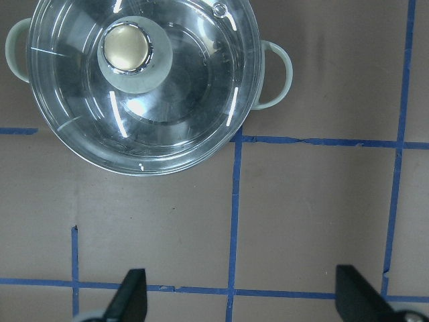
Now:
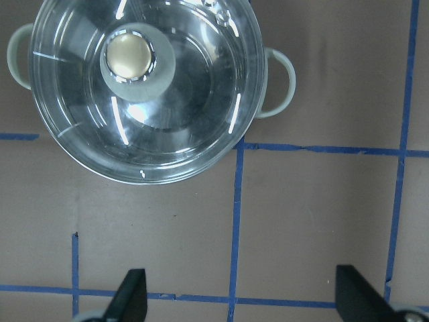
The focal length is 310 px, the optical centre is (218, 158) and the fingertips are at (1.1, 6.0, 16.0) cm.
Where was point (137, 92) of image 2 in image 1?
[134, 84]
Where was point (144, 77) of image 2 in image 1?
[141, 68]
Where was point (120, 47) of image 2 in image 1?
[117, 39]
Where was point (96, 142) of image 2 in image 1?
[95, 135]
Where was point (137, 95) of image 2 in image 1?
[135, 86]
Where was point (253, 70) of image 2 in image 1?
[250, 63]
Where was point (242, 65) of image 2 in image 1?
[239, 58]
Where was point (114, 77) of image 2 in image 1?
[112, 69]
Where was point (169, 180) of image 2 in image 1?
[167, 171]
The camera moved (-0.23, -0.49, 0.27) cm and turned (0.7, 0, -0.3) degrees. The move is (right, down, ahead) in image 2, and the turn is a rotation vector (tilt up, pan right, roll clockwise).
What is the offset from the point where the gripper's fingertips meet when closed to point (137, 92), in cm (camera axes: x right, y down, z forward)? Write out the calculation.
Match in image 1: (134, 84)
Lens distortion: small
Without the rotation = (134, 84) rotated by (-0.7, 0, 0.3) degrees = (135, 88)
Parallax in y = 88 - 92 = -4 px, too small to triangulate
Depth by eye: about 26.8 cm
Right of the camera = (x - centre x) * depth / focal length = (137 - 218) * 26.8 / 310 = -7.0 cm
Down from the camera = (y - centre y) * depth / focal length = (92 - 158) * 26.8 / 310 = -5.7 cm
Offset = (right, down, depth) - fingertips = (-7.0, -5.7, 26.8) - (1.1, 6.0, 16.0) = (-8.1, -11.7, 10.8) cm
Between the fingers? no
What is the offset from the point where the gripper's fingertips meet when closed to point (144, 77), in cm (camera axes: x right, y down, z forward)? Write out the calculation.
Match in image 1: (141, 68)
Lens distortion: small
Without the rotation = (141, 68) rotated by (-0.7, 0, 0.3) degrees = (142, 72)
Parallax in y = 72 - 77 = -5 px, too small to triangulate
Depth by eye: about 25.5 cm
Right of the camera = (x - centre x) * depth / focal length = (144 - 218) * 25.5 / 310 = -6.1 cm
Down from the camera = (y - centre y) * depth / focal length = (77 - 158) * 25.5 / 310 = -6.7 cm
Offset = (right, down, depth) - fingertips = (-6.1, -6.7, 25.5) - (1.1, 6.0, 16.0) = (-7.2, -12.7, 9.5) cm
Between the fingers? no
